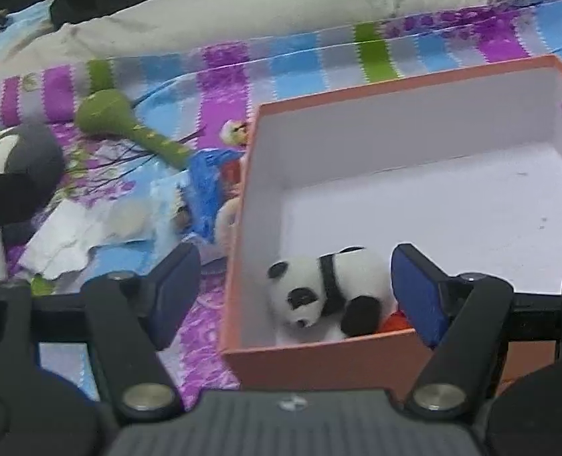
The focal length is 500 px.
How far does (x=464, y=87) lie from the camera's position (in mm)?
488

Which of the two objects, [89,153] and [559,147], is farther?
[89,153]

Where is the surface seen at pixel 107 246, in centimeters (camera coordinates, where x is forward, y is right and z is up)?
(57.4, -20.7, -2.7)

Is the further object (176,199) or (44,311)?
(176,199)

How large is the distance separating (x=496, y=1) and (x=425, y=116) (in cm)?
40.9

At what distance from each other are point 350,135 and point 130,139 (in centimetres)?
36.1

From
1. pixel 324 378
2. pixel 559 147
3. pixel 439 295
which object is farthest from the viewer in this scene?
pixel 559 147

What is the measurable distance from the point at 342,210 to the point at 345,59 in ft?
1.03

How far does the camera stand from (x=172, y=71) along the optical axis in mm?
802

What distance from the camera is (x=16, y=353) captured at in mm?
66

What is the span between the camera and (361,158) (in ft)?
1.82

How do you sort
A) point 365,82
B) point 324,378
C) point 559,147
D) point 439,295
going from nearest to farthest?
point 439,295, point 324,378, point 559,147, point 365,82

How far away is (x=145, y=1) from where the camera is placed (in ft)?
3.37

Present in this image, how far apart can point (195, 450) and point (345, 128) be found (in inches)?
19.67

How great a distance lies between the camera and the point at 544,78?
18.57 inches

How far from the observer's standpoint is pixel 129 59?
0.81 m

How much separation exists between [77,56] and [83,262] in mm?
467

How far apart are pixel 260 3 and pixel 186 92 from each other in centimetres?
20.5

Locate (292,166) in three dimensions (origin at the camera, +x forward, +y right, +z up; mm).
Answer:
(564, 13, 70)

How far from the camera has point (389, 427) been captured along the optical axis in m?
0.06

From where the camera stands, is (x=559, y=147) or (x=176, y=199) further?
(x=176, y=199)

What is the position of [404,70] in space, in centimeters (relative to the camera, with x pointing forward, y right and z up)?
(70.4, 18.6, 23.3)

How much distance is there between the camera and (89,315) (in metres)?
0.08
